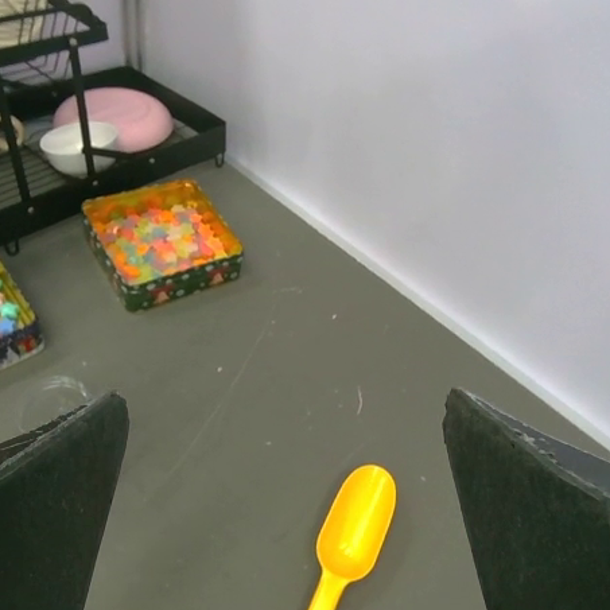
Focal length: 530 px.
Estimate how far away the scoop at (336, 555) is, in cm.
50.2
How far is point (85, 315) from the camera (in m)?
0.667
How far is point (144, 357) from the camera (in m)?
0.647
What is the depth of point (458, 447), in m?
0.139
